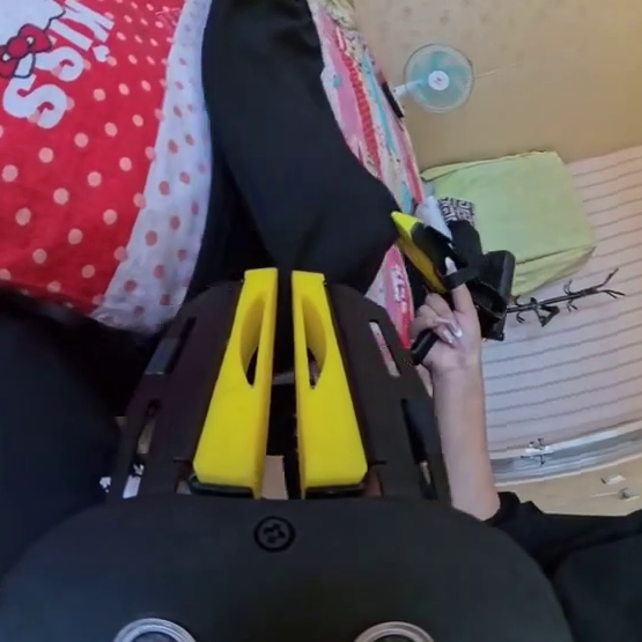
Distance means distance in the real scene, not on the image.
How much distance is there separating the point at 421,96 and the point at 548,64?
0.992 meters

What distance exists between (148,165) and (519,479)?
7.217 feet

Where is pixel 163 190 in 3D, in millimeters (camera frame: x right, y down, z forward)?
(-101, -82, 182)

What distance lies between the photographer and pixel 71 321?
0.587 feet

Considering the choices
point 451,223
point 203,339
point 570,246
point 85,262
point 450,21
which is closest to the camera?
point 203,339

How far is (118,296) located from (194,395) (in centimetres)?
14.7

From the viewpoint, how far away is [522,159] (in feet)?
7.049

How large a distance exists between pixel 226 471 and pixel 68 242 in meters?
0.156

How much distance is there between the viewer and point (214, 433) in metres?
0.069

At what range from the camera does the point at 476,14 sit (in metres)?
1.133

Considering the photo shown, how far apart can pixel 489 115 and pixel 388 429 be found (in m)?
2.550

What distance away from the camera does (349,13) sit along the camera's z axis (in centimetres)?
95.1

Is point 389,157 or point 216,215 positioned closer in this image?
point 216,215

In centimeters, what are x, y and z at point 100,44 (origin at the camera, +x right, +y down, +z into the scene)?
(-14.1, -17.5, 12.8)

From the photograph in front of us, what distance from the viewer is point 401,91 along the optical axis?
152.5 cm

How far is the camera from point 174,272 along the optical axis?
20.6cm

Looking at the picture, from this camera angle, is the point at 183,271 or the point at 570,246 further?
the point at 570,246

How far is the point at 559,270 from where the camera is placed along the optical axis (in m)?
2.086

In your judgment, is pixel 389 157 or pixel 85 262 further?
pixel 389 157

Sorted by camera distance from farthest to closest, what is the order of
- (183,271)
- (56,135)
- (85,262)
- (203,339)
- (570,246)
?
(570,246)
(183,271)
(85,262)
(56,135)
(203,339)

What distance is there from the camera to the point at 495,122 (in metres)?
1.879

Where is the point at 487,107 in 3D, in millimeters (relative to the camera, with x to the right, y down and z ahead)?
(1178, -1402, 1756)

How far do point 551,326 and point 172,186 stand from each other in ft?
8.975
